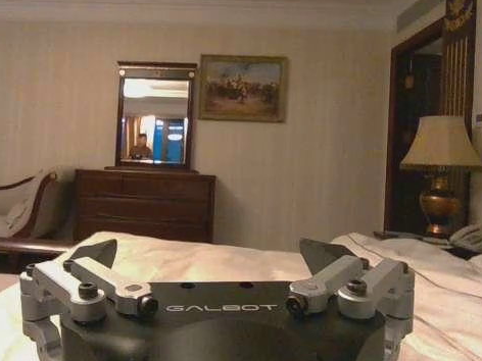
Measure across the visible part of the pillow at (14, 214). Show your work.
True span ≈ 24.4 cm
Endpoints: (8, 225), (25, 198)
Apparent span = √((25 − 8)² + (225 − 198)²) = 32 px
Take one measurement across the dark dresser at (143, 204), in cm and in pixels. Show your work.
True span ≈ 110.0 cm
Endpoints: (76, 204), (214, 206)
Apparent span = √((214 − 76)² + (206 − 204)²) = 138 px
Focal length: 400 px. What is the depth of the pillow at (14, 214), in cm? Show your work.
Distance from the camera = focal length × true span ÷ apparent span = 400 × 24.4 ÷ 32 = 305.0 cm
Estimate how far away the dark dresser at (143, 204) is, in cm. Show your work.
Distance from the camera = focal length × true span ÷ apparent span = 400 × 110.0 ÷ 138 = 318.8 cm
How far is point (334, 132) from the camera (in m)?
3.581
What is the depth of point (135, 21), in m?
3.680
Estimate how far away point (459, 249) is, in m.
1.933
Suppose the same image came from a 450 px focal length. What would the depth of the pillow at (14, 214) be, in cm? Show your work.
Distance from the camera = focal length × true span ÷ apparent span = 450 × 24.4 ÷ 32 = 343.1 cm
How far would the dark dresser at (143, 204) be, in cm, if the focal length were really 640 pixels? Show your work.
Distance from the camera = focal length × true span ÷ apparent span = 640 × 110.0 ÷ 138 = 510.1 cm
